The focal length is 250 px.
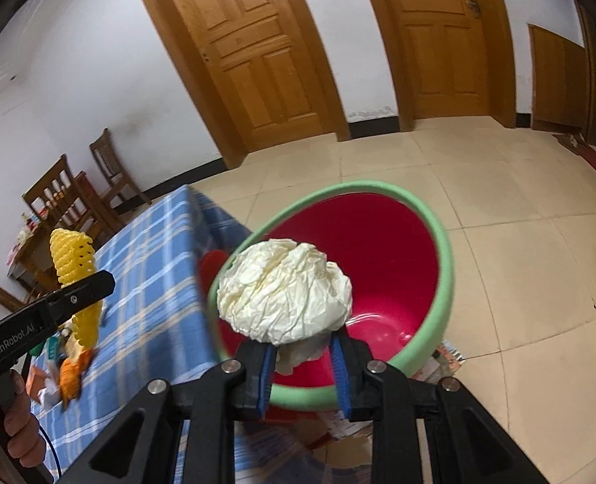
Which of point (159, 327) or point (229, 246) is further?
point (229, 246)

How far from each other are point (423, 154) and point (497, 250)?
0.757m

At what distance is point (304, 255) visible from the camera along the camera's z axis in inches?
3.95

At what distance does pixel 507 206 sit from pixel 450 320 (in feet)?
2.077

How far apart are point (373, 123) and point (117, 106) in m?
2.060

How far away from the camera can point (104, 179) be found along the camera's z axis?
6.524ft

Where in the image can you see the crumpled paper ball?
(285,291)

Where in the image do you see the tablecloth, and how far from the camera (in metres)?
[154, 267], 0.281 metres

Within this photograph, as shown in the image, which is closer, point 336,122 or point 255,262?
point 255,262

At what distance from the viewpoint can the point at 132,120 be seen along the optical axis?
1578 millimetres

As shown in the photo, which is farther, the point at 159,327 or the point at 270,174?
the point at 270,174

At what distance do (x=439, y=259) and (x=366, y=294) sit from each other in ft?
0.782

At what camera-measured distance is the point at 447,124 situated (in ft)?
4.667

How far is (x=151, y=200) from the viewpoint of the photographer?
2196mm

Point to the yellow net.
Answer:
(75,275)

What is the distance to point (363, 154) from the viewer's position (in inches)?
55.57

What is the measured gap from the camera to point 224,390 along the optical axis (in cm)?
6.2

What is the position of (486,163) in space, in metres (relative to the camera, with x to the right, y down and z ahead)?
(1.019, -0.445, 1.024)

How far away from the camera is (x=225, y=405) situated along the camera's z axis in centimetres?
5.7

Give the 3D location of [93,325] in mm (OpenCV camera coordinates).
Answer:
(-141, 54, 121)
